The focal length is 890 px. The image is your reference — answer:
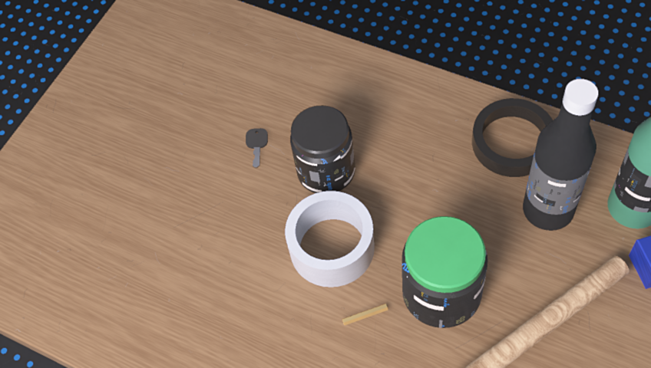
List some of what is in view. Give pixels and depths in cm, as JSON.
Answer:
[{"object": "jar", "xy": [322, 149], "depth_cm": 99.2}, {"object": "bottle", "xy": [562, 160], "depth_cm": 90.1}]

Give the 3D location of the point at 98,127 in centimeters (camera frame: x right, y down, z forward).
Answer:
(-29.3, -7.3, 115.1)

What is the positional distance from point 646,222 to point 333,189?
1.177 feet

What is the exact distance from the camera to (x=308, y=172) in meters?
1.03

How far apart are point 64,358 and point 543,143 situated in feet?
1.88

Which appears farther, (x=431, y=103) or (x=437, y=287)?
(x=431, y=103)

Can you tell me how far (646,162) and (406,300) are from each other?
0.948 ft

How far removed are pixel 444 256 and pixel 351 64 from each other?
365mm

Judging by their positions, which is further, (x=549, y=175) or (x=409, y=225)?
(x=409, y=225)

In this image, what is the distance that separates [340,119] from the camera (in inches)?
39.74

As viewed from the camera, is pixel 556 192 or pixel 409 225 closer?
pixel 556 192

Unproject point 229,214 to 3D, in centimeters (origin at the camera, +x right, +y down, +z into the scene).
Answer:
(-11.6, 3.6, 107.1)

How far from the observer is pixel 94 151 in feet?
3.72

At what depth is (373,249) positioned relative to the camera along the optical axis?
1.02m

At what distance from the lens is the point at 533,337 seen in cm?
94.0

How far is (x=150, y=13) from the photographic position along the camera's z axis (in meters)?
1.24

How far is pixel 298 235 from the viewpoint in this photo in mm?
1023

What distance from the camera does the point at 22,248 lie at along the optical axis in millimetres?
1071
